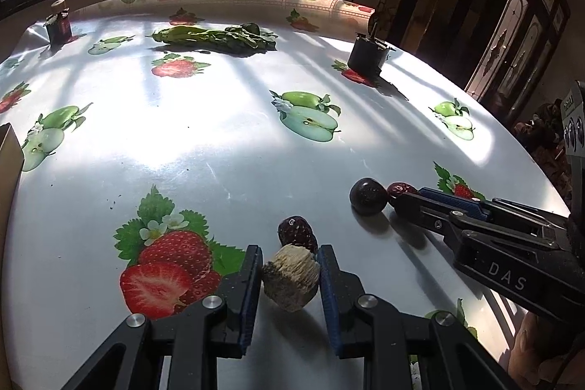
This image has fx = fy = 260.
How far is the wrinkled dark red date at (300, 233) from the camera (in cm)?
14.3
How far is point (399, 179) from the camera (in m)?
0.213
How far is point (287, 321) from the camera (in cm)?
11.7
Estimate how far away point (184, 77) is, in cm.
25.3
